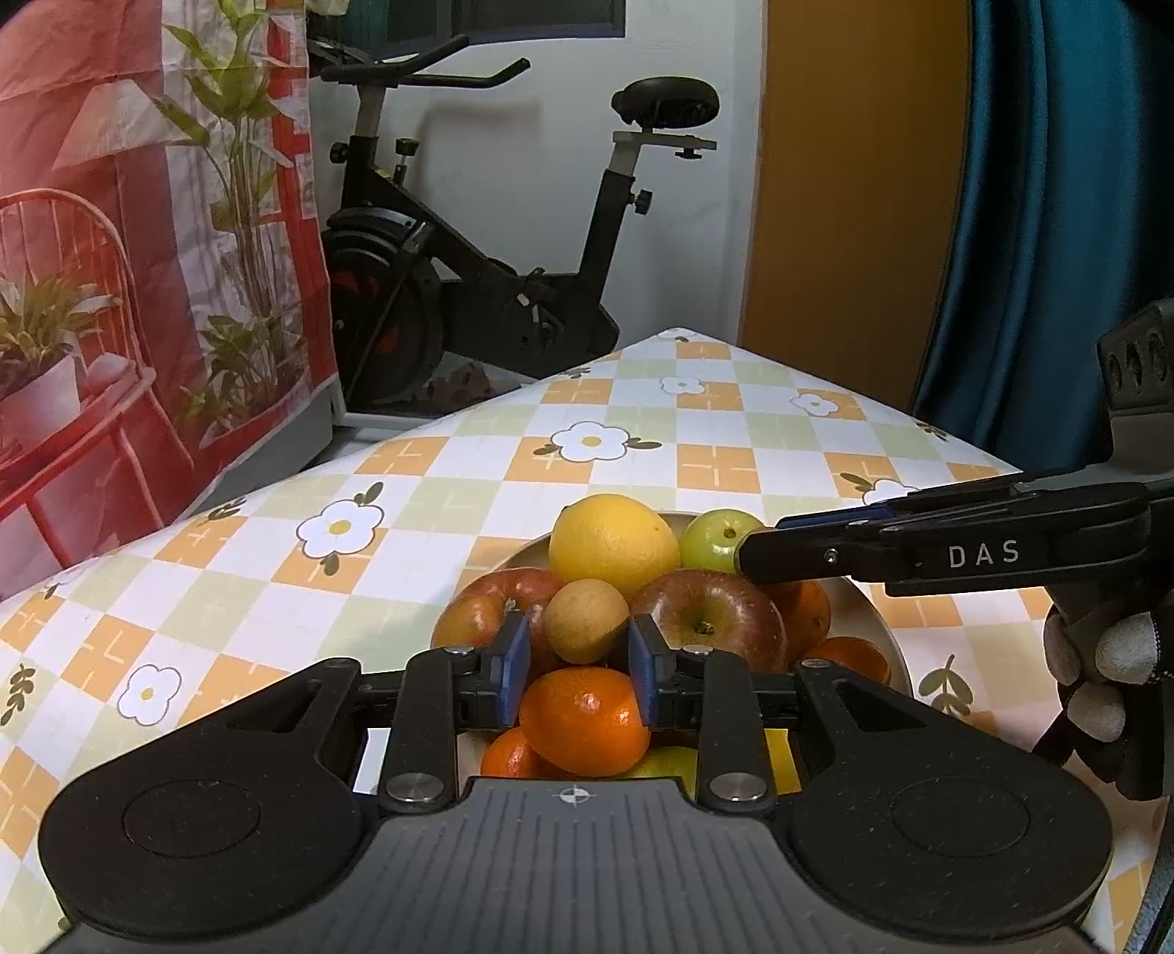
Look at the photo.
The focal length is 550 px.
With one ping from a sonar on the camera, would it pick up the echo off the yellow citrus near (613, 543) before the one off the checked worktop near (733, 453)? Yes
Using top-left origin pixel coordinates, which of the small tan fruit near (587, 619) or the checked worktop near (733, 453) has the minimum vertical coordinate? The checked worktop
